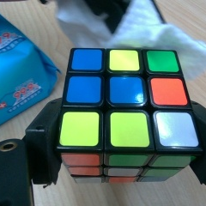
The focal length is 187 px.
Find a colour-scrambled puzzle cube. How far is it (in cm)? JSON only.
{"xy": [127, 103], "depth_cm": 7.2}
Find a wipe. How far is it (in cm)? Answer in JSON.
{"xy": [160, 32], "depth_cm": 9.1}
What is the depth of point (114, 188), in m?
0.156
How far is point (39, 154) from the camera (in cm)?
6.3
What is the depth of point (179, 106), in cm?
7.2
